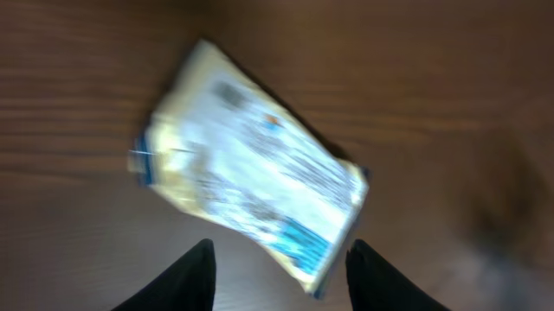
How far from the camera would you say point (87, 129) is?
22.5cm

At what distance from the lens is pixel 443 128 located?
13.67 inches

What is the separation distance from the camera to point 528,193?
16.19 inches

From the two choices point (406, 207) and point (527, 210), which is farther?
point (527, 210)

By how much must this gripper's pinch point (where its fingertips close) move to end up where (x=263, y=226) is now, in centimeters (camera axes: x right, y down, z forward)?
(-1.2, 2.8, 14.8)

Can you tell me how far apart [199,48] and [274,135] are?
0.339 feet

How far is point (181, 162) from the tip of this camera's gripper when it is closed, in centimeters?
14.2

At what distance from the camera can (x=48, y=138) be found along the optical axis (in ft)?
0.71

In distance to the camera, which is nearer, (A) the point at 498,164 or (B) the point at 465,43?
(B) the point at 465,43

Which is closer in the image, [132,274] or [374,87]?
[132,274]

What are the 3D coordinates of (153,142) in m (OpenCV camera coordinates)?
(-0.105, -0.011, 0.234)

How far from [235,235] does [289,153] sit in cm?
9.9

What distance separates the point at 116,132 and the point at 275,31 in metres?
0.17

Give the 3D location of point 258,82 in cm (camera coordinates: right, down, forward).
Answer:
(-2.0, -7.0, 26.7)

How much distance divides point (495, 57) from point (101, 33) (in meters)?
0.45

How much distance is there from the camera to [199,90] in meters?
0.22

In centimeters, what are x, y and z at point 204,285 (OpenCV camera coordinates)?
(-2.2, 3.9, 8.4)

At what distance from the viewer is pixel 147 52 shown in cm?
23.4

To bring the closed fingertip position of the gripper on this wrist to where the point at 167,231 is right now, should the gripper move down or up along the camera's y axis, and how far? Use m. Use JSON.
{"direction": "down", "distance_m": 0.034}

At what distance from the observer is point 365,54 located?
0.994 feet

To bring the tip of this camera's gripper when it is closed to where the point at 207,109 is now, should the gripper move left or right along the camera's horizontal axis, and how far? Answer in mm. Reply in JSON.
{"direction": "left", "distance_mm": 55}

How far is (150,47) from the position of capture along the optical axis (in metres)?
0.23

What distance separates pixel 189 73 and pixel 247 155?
8.6cm

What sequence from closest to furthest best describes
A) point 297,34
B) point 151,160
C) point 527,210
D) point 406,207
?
1. point 151,160
2. point 297,34
3. point 406,207
4. point 527,210

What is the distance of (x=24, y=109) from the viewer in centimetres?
21.0

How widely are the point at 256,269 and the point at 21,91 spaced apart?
247mm

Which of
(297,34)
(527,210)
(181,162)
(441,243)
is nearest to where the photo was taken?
(181,162)
